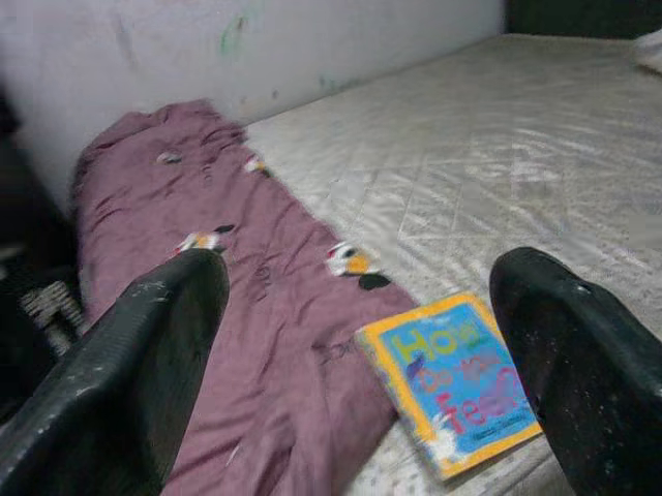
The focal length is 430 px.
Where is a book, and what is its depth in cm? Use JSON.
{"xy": [440, 357], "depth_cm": 47.0}
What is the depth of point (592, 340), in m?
0.065
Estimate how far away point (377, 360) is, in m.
0.466
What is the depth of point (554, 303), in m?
0.074
